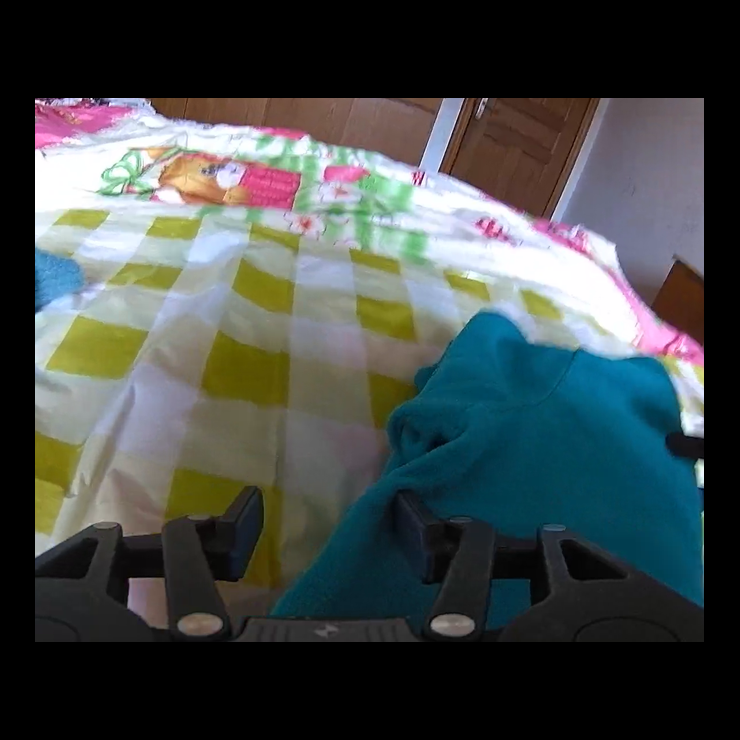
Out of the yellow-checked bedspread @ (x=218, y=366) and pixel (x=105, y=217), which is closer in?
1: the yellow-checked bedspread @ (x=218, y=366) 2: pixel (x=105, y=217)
1
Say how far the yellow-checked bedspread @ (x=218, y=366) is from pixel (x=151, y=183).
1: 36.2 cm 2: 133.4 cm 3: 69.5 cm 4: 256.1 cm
1
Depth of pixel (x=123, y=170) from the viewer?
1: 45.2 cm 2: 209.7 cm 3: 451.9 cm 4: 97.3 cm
1
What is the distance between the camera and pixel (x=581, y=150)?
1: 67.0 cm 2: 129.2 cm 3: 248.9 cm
3
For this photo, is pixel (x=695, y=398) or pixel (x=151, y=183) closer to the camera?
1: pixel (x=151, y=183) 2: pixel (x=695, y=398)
1
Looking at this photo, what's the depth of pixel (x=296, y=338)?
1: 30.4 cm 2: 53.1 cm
1
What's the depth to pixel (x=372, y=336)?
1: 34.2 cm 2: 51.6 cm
1
